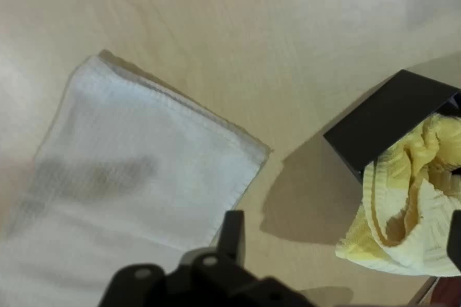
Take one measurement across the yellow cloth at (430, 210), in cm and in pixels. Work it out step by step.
Physical size ≈ 14.1 cm
Edges: (409, 132), (449, 276)
Apparent size = √((449 − 409)² + (276 − 132)²) = 149 px
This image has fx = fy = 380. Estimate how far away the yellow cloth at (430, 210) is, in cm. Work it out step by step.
Depth = focal length × physical size ÷ apparent size = 380 × 14.1 ÷ 149 = 36.0 cm
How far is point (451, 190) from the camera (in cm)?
41.3
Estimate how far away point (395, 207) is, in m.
0.358
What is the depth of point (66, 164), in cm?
41.3
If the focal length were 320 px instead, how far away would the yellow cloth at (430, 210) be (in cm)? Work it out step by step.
Depth = focal length × physical size ÷ apparent size = 320 × 14.1 ÷ 149 = 30.3 cm
